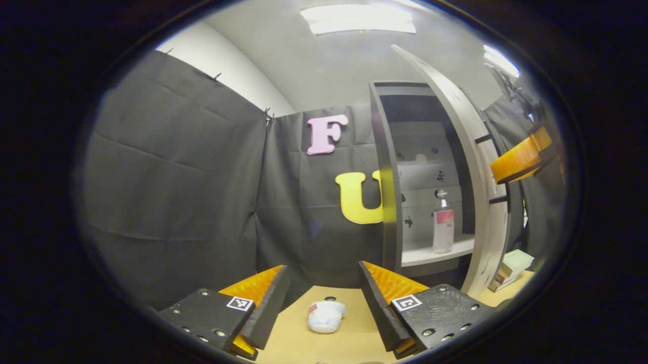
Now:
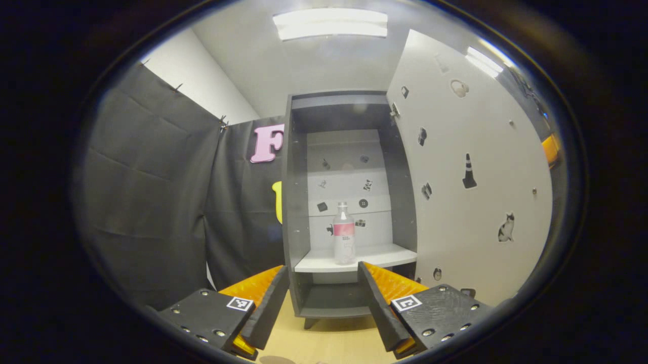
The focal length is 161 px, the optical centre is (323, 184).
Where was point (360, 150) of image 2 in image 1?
[429, 141]
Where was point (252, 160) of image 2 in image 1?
[309, 151]
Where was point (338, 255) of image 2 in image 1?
[439, 243]
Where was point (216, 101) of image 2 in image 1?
[255, 93]
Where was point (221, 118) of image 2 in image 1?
[266, 110]
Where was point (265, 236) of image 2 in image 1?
[329, 232]
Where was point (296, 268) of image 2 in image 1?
[402, 262]
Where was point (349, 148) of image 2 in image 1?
[419, 140]
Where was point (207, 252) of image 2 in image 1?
[258, 253]
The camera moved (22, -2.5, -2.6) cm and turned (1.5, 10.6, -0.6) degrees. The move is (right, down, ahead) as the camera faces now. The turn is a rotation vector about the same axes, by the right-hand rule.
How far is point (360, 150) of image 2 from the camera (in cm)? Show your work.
Same point in image 1: (429, 141)
Lens distortion: too large to triangulate
Depth ≈ 77.9 cm
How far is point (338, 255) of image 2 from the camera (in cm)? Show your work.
Same point in image 1: (439, 243)
Lens distortion: too large to triangulate
Depth ≈ 42.3 cm
